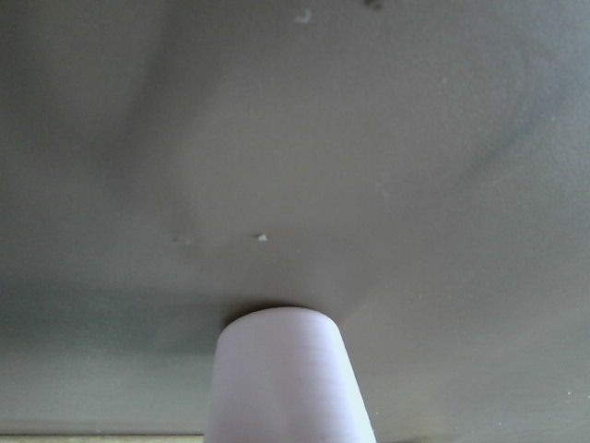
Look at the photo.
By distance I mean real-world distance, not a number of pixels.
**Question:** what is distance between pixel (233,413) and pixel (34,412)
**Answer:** 17.2 centimeters

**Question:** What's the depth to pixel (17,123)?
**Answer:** 10.3 centimeters

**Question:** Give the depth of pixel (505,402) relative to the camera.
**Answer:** 36.8 centimeters

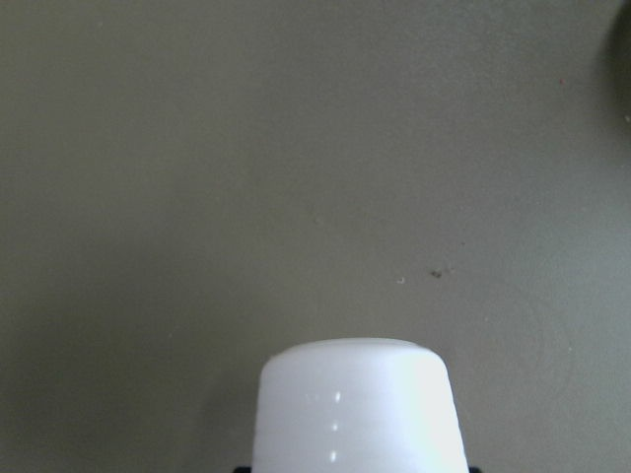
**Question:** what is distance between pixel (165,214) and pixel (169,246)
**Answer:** 1.3 centimeters

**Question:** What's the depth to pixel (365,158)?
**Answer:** 18.8 centimeters

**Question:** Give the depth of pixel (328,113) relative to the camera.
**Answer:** 18.6 centimeters

